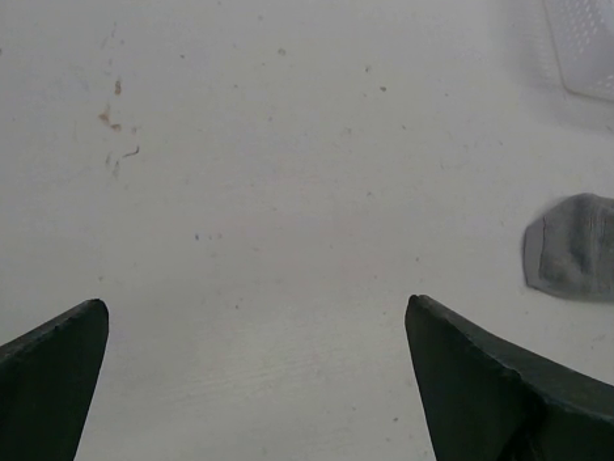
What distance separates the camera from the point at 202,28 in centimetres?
48.6

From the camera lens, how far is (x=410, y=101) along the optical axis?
519 millimetres

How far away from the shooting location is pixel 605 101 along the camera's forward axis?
0.601 meters

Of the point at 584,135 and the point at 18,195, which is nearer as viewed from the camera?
the point at 18,195

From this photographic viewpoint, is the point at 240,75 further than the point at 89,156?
Yes

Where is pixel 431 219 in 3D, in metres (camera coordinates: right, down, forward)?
(0.112, -0.010, 0.467)

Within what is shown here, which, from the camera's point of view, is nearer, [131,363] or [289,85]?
[131,363]

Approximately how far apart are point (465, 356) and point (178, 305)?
299 mm

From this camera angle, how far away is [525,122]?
0.551m

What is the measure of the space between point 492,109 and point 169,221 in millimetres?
361

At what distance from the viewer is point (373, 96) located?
0.509m

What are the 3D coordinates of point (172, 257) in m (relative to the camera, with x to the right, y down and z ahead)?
(-0.104, 0.020, 0.388)

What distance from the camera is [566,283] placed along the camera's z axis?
1.521ft

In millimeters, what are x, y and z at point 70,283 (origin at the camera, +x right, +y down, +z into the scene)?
(-170, 38, 359)

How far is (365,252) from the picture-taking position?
43.5 centimetres

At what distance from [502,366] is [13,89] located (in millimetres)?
442

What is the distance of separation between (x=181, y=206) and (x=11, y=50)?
20.5cm

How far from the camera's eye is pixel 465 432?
10.6cm

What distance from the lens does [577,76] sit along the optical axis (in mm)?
567

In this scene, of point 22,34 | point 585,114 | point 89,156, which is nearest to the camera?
point 89,156

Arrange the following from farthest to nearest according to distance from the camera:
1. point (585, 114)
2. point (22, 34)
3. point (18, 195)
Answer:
point (585, 114)
point (22, 34)
point (18, 195)

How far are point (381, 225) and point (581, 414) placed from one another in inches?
15.11

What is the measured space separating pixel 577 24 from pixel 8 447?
63.0 centimetres
